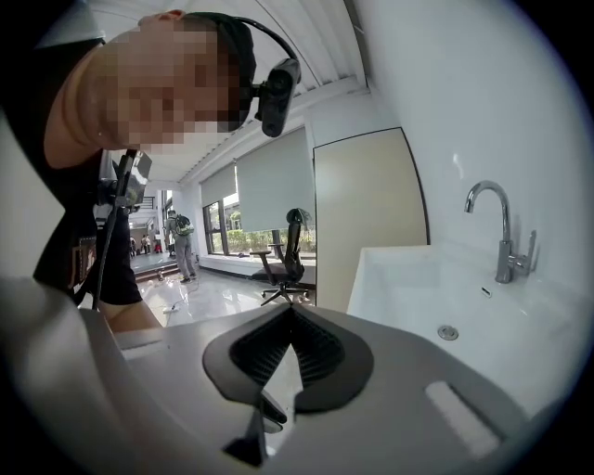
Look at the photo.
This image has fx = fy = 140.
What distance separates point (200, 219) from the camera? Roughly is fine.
3.61 m.
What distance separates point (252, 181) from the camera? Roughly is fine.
2.52 m.
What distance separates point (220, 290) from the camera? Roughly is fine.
2.29 m.
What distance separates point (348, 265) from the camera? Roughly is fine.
1.07 m.
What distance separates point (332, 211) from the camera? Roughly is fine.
1.18 m.
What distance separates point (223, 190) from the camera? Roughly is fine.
3.03 m.
